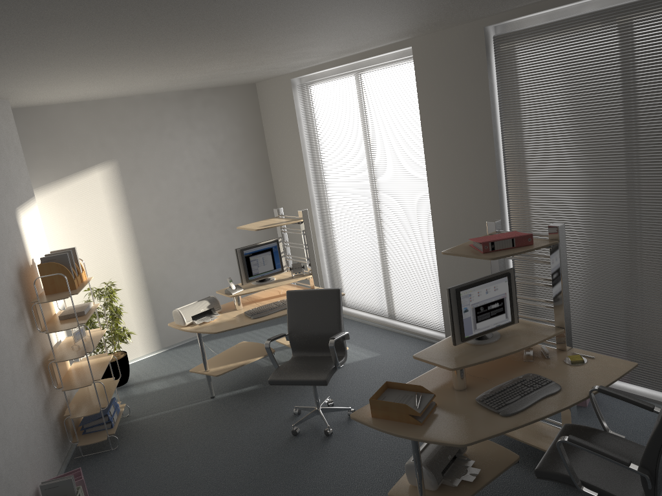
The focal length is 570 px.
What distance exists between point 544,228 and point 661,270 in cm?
93

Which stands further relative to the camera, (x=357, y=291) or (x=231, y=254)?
(x=231, y=254)

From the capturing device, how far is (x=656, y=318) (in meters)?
4.13

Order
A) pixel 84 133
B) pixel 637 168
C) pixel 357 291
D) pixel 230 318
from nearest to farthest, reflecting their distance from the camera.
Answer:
pixel 637 168
pixel 230 318
pixel 84 133
pixel 357 291

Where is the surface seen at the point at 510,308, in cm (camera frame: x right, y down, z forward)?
(115, 39, 369)

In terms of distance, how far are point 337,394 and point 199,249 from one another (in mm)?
2900

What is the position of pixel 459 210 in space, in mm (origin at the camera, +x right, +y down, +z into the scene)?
(1177, -339, 5233)

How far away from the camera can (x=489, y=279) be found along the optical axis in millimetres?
3581

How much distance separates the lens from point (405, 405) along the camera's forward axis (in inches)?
123

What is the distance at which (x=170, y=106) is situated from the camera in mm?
6745

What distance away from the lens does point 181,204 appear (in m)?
6.93

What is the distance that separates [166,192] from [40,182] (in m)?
1.36

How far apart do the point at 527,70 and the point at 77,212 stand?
186 inches

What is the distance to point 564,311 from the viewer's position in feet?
12.0

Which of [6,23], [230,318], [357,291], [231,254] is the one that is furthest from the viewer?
[231,254]

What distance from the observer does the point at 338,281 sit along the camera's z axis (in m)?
7.17

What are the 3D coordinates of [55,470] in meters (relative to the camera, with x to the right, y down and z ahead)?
(-2.16, 1.75, 4.50)

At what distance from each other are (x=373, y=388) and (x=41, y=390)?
2.76 m

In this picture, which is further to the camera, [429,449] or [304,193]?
[304,193]

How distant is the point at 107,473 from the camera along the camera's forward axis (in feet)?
14.7

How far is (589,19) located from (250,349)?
4.11 m

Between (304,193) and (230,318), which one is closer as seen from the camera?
(230,318)

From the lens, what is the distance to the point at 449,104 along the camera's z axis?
5.01 metres
